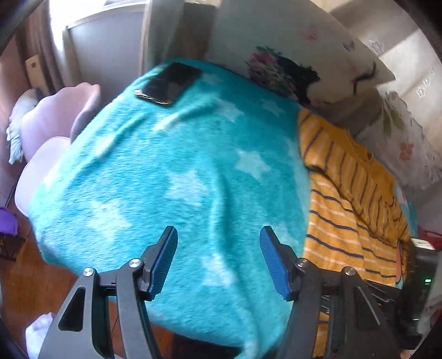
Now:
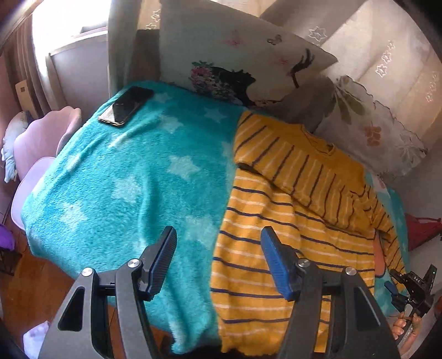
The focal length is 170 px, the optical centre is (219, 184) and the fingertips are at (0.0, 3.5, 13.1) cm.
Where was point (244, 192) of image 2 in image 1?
[322, 198]
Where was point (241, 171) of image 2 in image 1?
[314, 175]
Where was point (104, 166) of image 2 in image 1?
[151, 154]
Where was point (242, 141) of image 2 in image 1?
[309, 142]
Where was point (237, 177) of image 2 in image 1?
[313, 181]
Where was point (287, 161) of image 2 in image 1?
[343, 167]
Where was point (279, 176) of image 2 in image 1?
[342, 183]
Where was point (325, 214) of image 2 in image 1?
[370, 222]
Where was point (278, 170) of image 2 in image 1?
[339, 176]
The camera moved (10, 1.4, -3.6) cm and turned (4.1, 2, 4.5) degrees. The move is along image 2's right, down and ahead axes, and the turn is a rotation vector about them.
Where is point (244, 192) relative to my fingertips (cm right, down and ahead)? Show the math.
In image 1: (322, 198)
Lens distortion: too large to triangulate
Depth by eye ≈ 27.1 cm
Right of the camera = (x - centre x) × depth / focal length = (244 - 219) × 27.1 / 170 = 4.0 cm
Down from the camera = (y - centre y) × depth / focal length = (192 - 184) × 27.1 / 170 = 1.3 cm
Offset = (right, down, depth) - fingertips = (4.0, 1.3, 27.1) - (0.0, 3.5, 13.1) = (4.0, -2.2, 14.0) cm
Between the fingers? no
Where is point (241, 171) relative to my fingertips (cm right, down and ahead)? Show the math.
In image 1: (314, 175)
Lens distortion: too large to triangulate
Depth by eye ≈ 29.0 cm
Right of the camera = (x - centre x) × depth / focal length = (241 - 219) × 29.0 / 170 = 3.8 cm
Down from the camera = (y - centre y) × depth / focal length = (171 - 184) × 29.0 / 170 = -2.2 cm
Offset = (right, down, depth) - fingertips = (3.8, -2.2, 29.0) - (0.0, 3.5, 13.1) = (3.8, -5.7, 15.9) cm
Between the fingers? no
